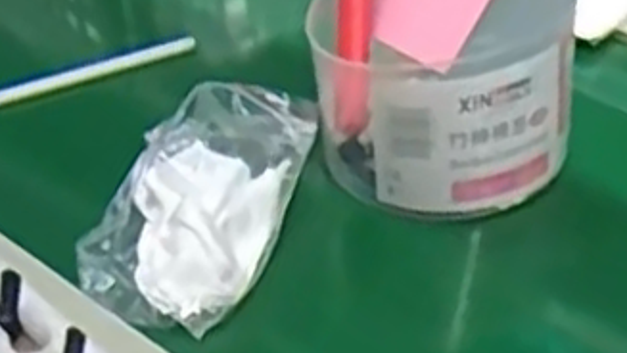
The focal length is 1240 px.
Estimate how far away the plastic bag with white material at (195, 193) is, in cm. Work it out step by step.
Opposite edges: (283, 92), (134, 327)
Actual size ≈ 11.6 cm
Size in the image = √((283 - 134)² + (327 - 92)²) = 278 px
Depth = focal length · actual size / size in the image = 1240 · 11.6 / 278 = 51.7 cm
